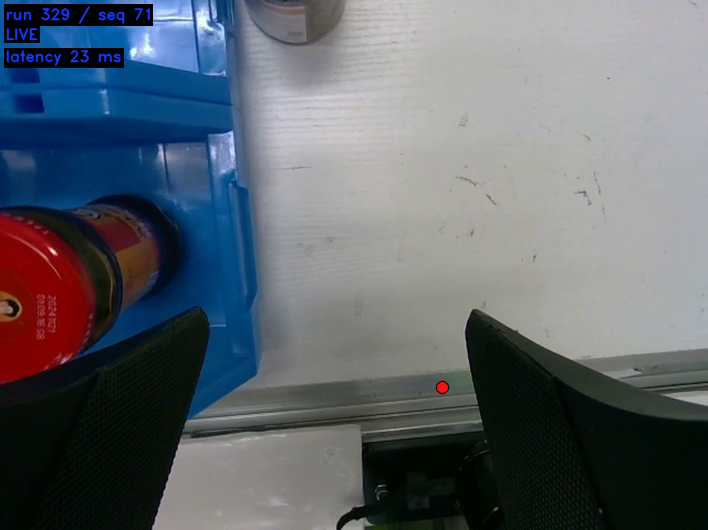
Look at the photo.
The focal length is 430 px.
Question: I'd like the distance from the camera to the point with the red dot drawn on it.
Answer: 13.1 in

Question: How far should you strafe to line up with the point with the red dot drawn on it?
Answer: right 2.9 in

